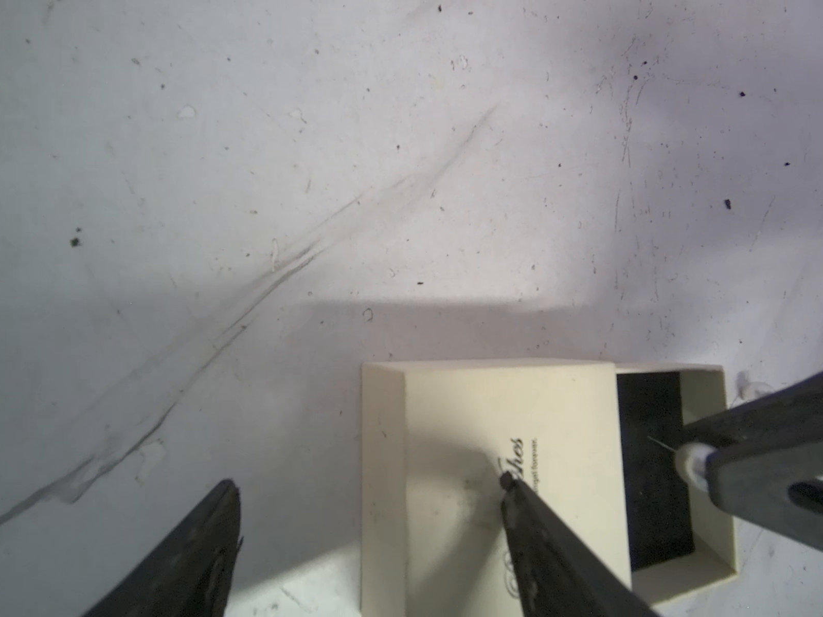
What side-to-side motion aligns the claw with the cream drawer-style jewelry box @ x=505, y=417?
3.7 centimetres right
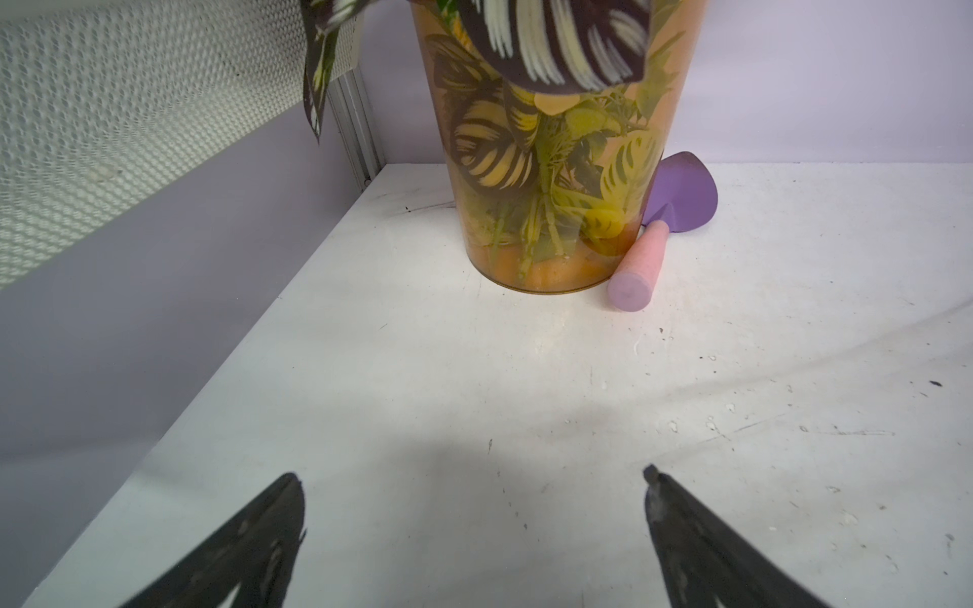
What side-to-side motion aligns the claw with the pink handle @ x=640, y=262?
10.5 centimetres right
